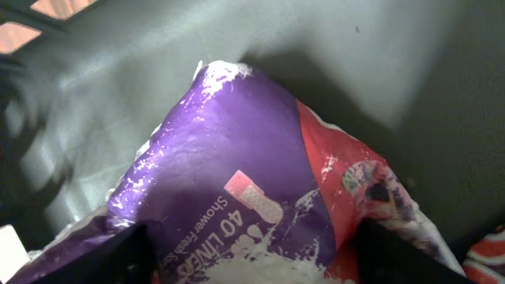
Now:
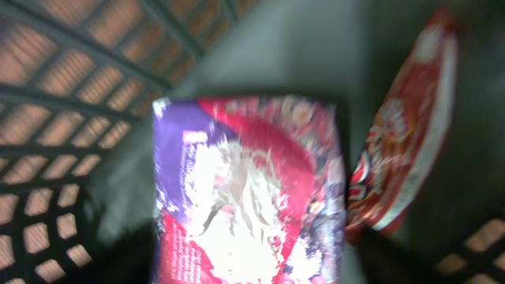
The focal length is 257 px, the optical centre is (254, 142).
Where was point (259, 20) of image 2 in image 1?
out of view
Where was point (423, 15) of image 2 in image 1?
out of view
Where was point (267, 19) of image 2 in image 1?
out of view
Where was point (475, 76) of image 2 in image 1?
out of view
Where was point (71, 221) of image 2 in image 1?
out of view
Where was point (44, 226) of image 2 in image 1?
out of view
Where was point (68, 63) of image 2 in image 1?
out of view
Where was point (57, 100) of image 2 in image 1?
out of view
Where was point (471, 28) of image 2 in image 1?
out of view
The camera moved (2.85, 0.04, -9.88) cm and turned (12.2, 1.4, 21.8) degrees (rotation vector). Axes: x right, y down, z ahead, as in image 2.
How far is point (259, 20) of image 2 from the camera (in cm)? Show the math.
In image 1: out of view, so can't triangulate
Depth ≈ 19.9 cm
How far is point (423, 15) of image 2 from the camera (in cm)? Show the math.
In image 1: out of view, so can't triangulate
Depth ≈ 19.2 cm
